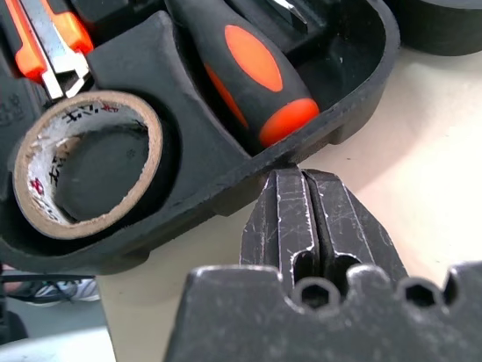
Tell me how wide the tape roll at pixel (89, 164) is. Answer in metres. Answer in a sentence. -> Measured across, the tape roll at pixel (89, 164) comes to 0.05m.
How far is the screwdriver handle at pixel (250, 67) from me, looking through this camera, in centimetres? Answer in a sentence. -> From the lens, the screwdriver handle at pixel (250, 67) is about 11cm away.
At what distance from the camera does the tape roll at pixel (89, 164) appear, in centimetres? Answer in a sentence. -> The camera sees the tape roll at pixel (89, 164) at a depth of 12cm.
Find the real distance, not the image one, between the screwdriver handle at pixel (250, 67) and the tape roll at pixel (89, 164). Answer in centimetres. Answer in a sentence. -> A straight line from the screwdriver handle at pixel (250, 67) to the tape roll at pixel (89, 164) would be 7cm long.
